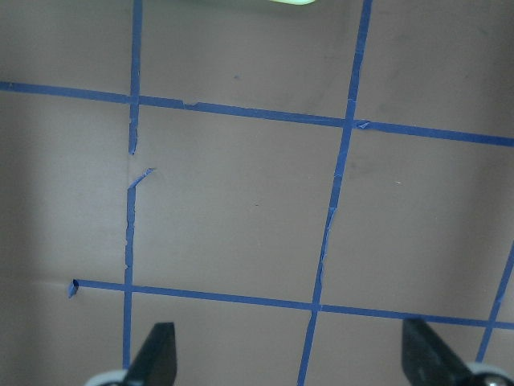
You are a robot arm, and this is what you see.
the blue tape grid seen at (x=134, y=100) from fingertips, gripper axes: left: 15 cm; up: 14 cm; forward: 27 cm
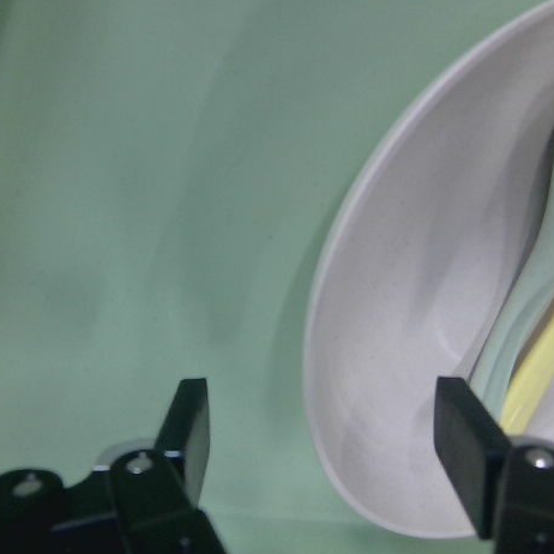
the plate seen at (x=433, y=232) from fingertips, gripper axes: right: 4 cm; up: 4 cm; forward: 4 cm
